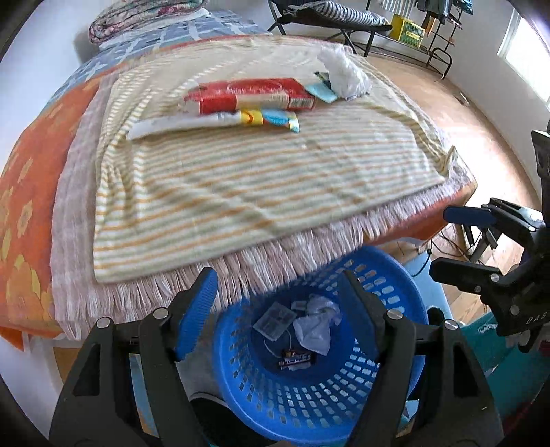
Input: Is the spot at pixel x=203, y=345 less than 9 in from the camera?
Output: Nope.
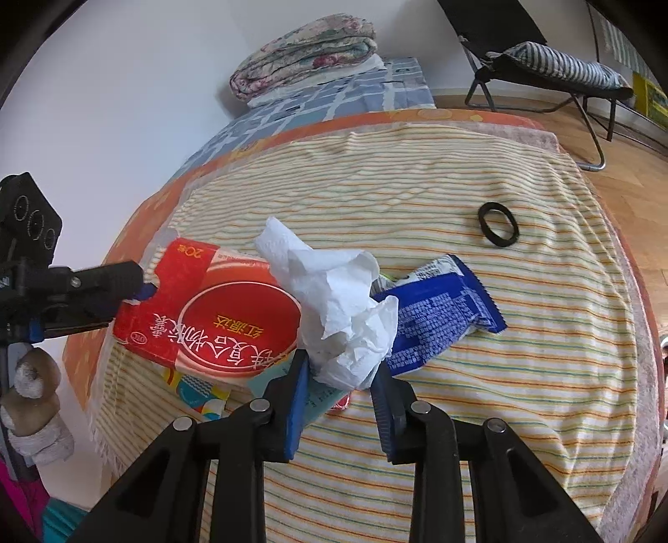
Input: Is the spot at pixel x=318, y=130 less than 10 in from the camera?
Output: Nope.
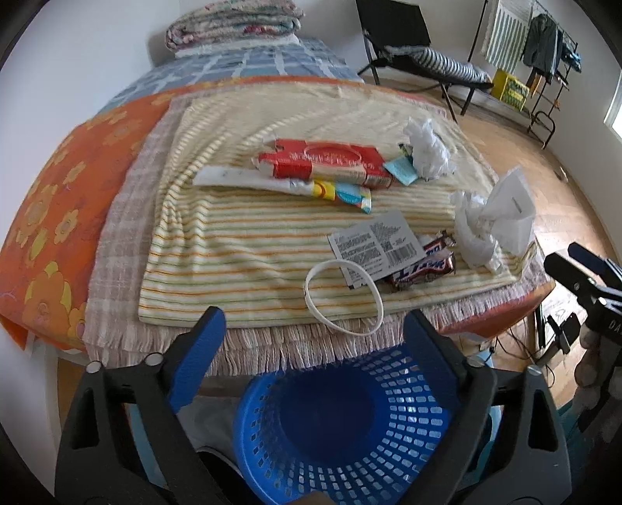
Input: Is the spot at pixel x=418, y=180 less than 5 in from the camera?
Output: Nope.
